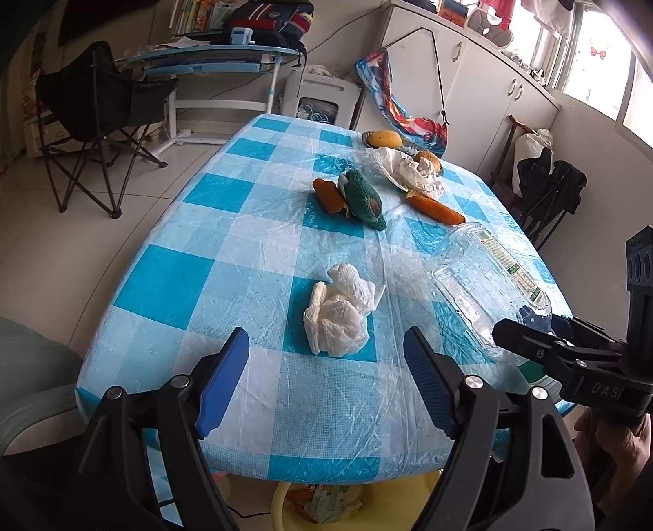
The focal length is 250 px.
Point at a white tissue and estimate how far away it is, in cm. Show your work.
Location: (338, 309)
Endpoints: (310, 301), (366, 320)
Size in the image = sqrt((366 - 310)**2 + (320 - 301)**2) = 59 px
Actual size ~ 3.4 cm
Distance = focal length * actual size / size in the image = 250 * 3.4 / 59 = 14.4 cm
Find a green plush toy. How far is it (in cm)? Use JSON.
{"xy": [363, 201], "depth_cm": 20.0}
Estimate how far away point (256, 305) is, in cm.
14.6
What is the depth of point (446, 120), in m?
1.046
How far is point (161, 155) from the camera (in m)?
1.056
